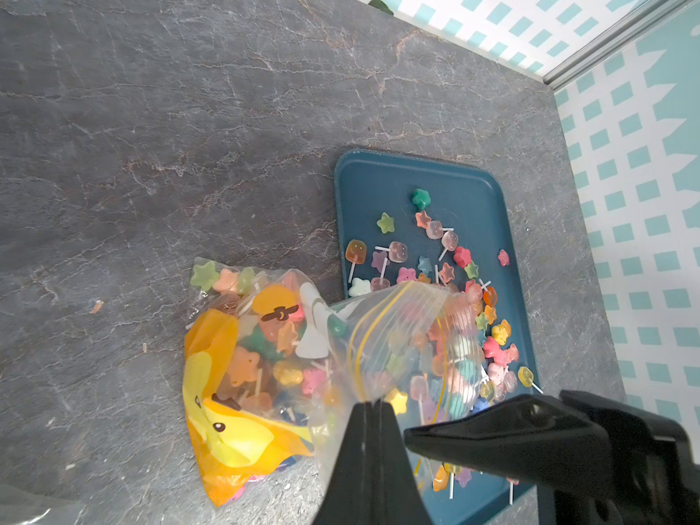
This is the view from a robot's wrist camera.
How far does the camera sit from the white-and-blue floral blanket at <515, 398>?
white-and-blue floral blanket not visible
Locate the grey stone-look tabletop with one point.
<127, 181>
